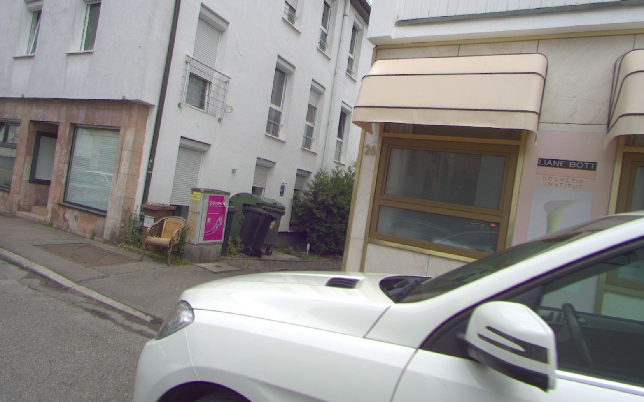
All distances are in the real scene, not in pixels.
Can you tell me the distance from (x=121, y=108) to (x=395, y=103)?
239 inches

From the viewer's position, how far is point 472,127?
4.07 meters

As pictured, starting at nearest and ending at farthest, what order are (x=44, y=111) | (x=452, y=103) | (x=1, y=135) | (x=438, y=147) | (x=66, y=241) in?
1. (x=452, y=103)
2. (x=438, y=147)
3. (x=66, y=241)
4. (x=44, y=111)
5. (x=1, y=135)

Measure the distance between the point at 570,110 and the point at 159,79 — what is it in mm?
7015

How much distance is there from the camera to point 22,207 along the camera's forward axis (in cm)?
964

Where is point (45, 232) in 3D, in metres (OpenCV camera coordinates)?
(-5.78, 0.64, 8.17)

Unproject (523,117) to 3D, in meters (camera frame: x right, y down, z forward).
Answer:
(1.86, -0.75, 3.89)

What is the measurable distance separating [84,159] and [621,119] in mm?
9386

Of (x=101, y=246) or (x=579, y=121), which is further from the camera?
(x=101, y=246)

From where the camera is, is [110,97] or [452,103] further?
[110,97]

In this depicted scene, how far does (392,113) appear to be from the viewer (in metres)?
4.45

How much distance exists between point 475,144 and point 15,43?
1141cm

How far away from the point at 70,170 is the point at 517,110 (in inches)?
353

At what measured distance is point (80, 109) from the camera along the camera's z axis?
857 centimetres

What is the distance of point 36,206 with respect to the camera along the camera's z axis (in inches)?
390

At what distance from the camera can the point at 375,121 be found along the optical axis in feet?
14.8

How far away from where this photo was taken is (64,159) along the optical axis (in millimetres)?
8798

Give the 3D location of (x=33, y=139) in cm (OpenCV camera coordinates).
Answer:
(-717, -147, 967)

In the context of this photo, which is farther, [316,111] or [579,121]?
[316,111]

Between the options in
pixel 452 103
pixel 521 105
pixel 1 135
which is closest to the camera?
pixel 521 105

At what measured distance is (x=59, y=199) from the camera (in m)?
8.82

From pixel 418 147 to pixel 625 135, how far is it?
205 cm

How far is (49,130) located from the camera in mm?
9940
